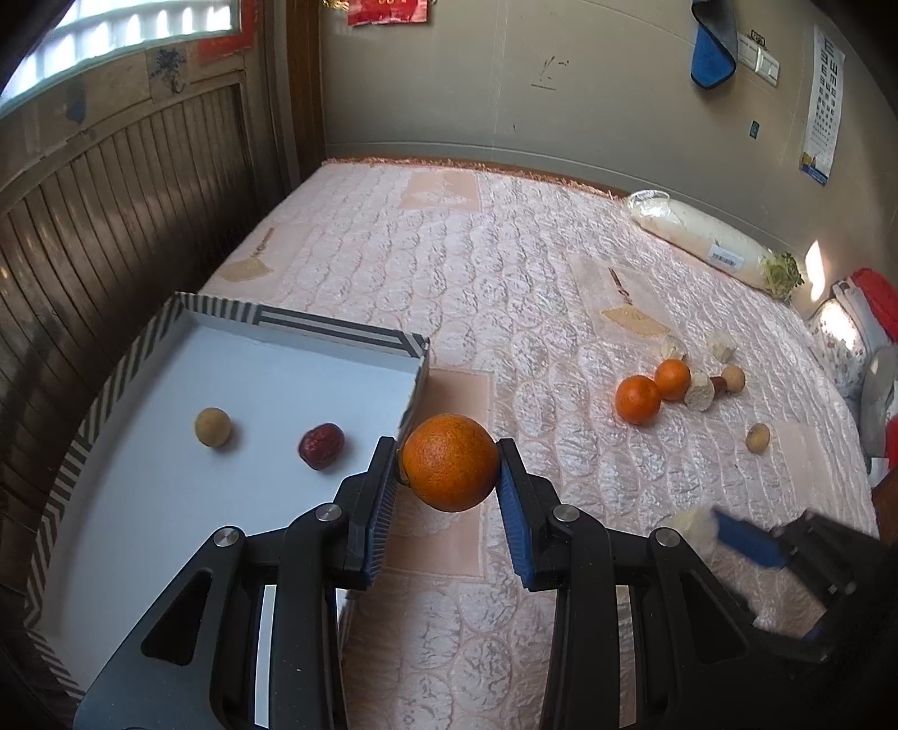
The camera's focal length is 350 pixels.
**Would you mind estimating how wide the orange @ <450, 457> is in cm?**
3

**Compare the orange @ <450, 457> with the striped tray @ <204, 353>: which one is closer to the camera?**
orange

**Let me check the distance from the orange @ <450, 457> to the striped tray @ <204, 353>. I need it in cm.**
24

